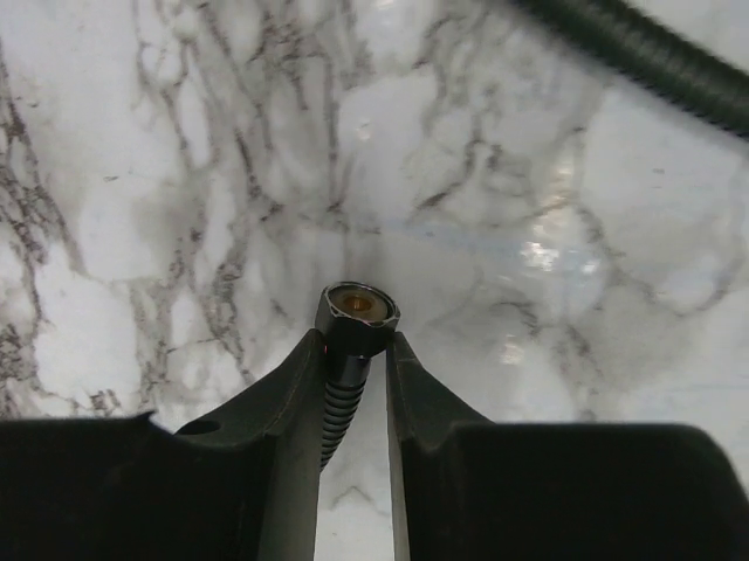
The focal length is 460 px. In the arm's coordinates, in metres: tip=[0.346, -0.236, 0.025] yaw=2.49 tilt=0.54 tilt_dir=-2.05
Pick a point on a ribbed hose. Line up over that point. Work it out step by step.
Ribbed hose: at (614, 32)
Going straight down, the gripper lands at: (358, 343)
Error right in the picture ~ 0.065 m
Error up in the picture ~ 0.089 m
Picture right, in the arm's axes = (cos(yaw), sin(yaw)) = (cos(2.49), sin(2.49)) = (-0.795, 0.606)
Picture up, in the arm's axes = (-sin(yaw), cos(yaw)) = (-0.606, -0.795)
Move = error right * picture right + error up * picture up = 0.065 * (-0.795, 0.606) + 0.089 * (-0.606, -0.795) = (-0.106, -0.031) m
Goal = tip + move = (0.346, -0.236) + (-0.106, -0.031) = (0.240, -0.267) m
Distance to move = sqrt((-0.106)**2 + (-0.031)**2) = 0.110 m
Lined up already (within 0.02 m)? 0.110 >= 0.02, so no
